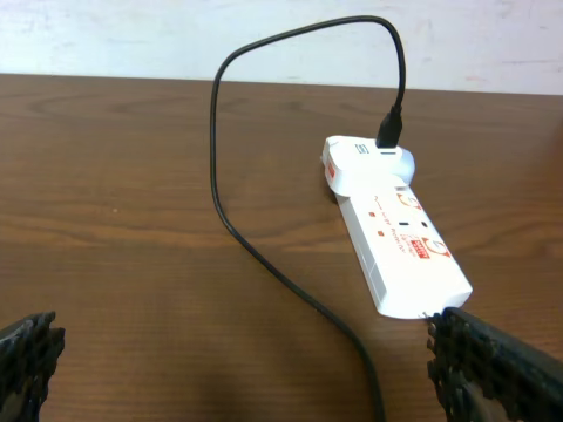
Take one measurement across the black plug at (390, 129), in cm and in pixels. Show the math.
Physical span: about 3.3 cm
Opposite edges: (384, 148), (397, 108)
Span in pixels = sqrt((397 - 384)^2 + (148 - 108)^2) = 42 px
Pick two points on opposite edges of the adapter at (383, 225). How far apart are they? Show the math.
Physical span: about 5.8 cm
Opposite edges: (350, 238), (424, 210)
Span in pixels = sqrt((424 - 350)^2 + (238 - 210)^2) = 79 px
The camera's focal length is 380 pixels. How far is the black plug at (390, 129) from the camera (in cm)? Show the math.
Depth = focal length * physical span / span in pixels = 380 * 3.3 / 42 = 29.9 cm
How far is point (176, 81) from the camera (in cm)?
55.7
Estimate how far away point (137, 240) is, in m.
0.299
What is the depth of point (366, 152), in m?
0.305
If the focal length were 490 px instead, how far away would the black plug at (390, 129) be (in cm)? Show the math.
Depth = focal length * physical span / span in pixels = 490 * 3.3 / 42 = 38.5 cm
